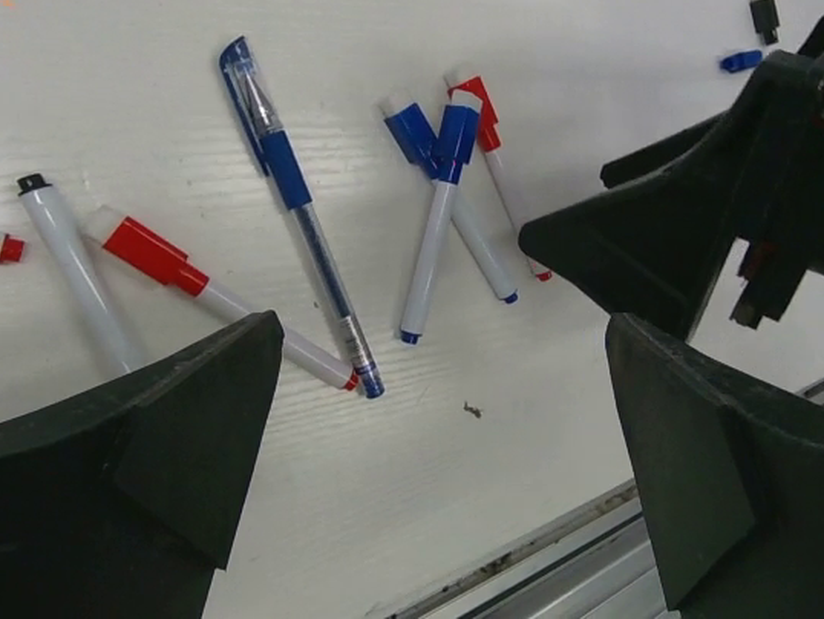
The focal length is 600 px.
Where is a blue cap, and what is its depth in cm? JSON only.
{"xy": [460, 117], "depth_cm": 25.5}
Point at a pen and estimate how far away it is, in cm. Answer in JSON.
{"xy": [264, 127], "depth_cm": 22.3}
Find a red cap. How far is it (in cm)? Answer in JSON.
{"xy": [11, 250], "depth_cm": 17.9}
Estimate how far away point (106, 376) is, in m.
0.198
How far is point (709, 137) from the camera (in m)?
0.174
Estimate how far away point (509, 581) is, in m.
0.294
